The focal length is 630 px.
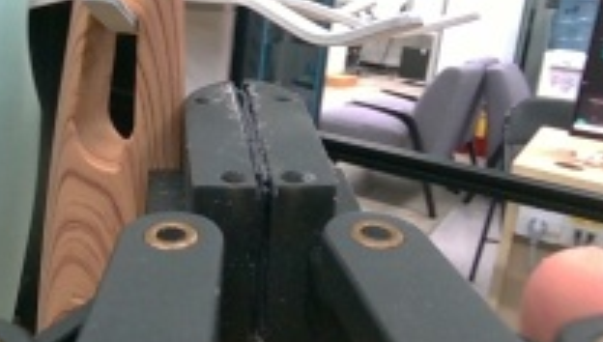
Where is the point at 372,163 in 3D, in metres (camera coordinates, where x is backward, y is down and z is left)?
(-1.111, -0.014, -0.116)

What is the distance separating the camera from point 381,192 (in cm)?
348.6

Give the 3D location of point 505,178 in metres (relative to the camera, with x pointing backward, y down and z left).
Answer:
(-1.051, 0.008, -0.313)

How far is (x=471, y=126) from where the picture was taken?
3.366m

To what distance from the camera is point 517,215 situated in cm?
144.4

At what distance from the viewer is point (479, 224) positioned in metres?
3.170

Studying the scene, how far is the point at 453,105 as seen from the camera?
3.266 m

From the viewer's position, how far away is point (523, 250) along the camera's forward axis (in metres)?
1.458

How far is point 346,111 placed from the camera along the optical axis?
10.746 ft

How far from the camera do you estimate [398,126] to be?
3263 mm

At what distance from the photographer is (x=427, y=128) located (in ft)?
10.788
